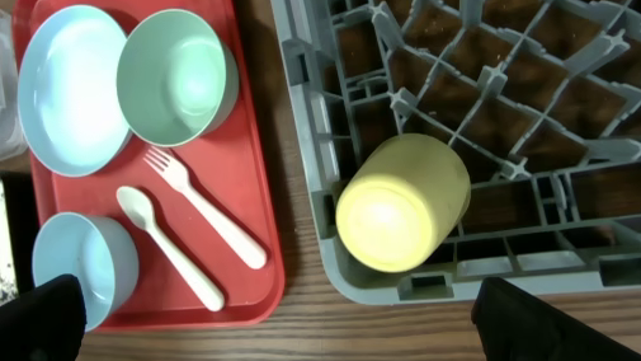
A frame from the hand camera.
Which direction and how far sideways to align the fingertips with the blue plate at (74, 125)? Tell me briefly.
Probably 0.238m to the left.

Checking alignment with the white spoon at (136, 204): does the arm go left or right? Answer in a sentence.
I'd say left.

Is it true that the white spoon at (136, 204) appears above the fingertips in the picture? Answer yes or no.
Yes.

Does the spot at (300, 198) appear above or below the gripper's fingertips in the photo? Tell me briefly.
The spot at (300, 198) appears above the gripper's fingertips in the photo.

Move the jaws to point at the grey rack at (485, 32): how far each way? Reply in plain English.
0.146m to the right and 0.023m up to line up with the grey rack.

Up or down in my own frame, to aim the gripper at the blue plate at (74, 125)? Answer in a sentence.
In the end effector's frame, pointing straight at the blue plate at (74, 125) requires the gripper to move down.

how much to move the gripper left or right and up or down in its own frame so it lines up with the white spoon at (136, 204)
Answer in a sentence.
The sideways and vertical offset from the gripper's axis to the white spoon at (136, 204) is 0.149m to the left and 0.158m down.

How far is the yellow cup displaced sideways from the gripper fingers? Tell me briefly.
Roughly 0.065m to the right.

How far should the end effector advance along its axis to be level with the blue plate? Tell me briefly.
0.361m from the fingertips.

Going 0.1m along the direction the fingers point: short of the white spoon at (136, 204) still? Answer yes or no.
Yes.

